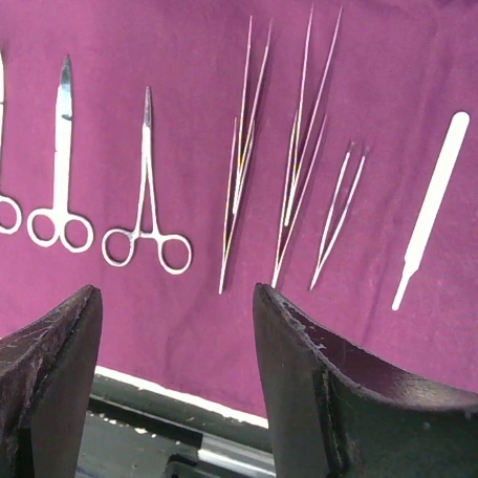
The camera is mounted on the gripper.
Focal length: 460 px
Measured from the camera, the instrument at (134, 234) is 321 mm away.
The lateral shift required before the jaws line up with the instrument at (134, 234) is 34 mm to the left.
